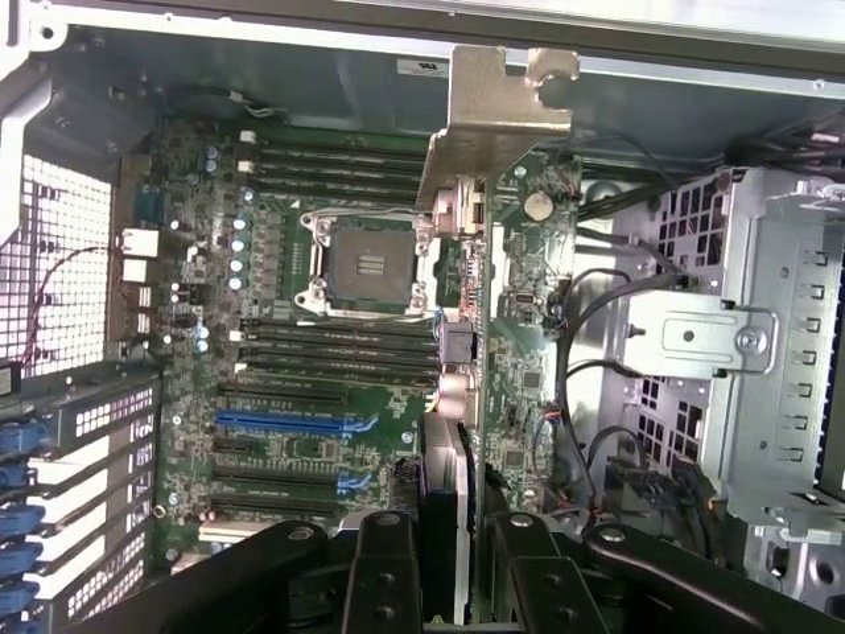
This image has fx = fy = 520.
width of the CPU socket @ <374, 258>	9 cm
lens-to-CPU socket @ <374, 258> distance	37 cm
